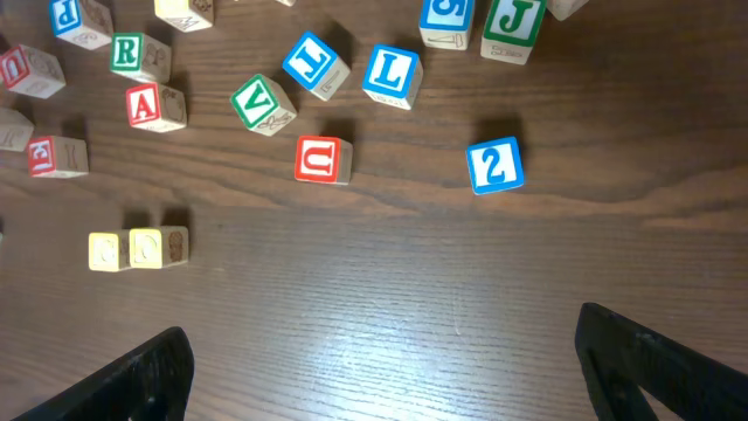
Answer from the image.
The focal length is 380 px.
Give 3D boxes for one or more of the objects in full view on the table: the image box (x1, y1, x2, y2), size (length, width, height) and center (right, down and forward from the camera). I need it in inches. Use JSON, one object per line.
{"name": "red letter block", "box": [295, 136, 353, 185], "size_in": [1.3, 1.2, 1.2], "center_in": [-1.3, -1.3, 10.5]}
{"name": "blue letter block", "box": [283, 32, 351, 101], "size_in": [1.4, 1.2, 1.2], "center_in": [-1.5, -3.9, 10.5]}
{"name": "green letter block", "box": [231, 75, 297, 136], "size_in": [1.3, 1.2, 1.2], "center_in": [-3.0, -3.0, 10.9]}
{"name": "red letter block", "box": [126, 83, 187, 132], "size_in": [1.3, 1.2, 1.2], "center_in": [-6.7, -3.2, 11.8]}
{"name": "yellow letter block", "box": [130, 227, 189, 269], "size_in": [1.2, 1.2, 1.2], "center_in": [-6.7, 1.1, 11.9]}
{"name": "green letter block", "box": [110, 33, 172, 83], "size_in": [1.3, 1.3, 1.2], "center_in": [-7.3, -4.8, 11.9]}

